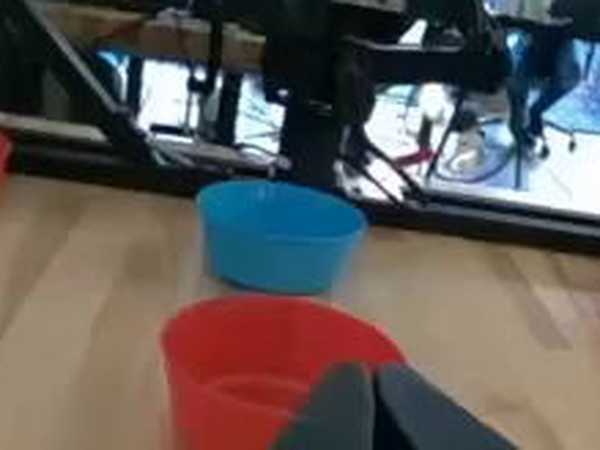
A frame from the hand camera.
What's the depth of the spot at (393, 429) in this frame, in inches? 3.5 in.
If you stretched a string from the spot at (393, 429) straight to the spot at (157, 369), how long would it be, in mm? About 409 mm, straight-line.
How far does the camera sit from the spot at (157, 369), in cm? 48.3 cm, roughly.
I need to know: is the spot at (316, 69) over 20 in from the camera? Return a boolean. True
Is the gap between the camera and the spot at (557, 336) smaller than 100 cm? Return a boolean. True
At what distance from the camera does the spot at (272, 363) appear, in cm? It's roughly 48.4 cm from the lens.
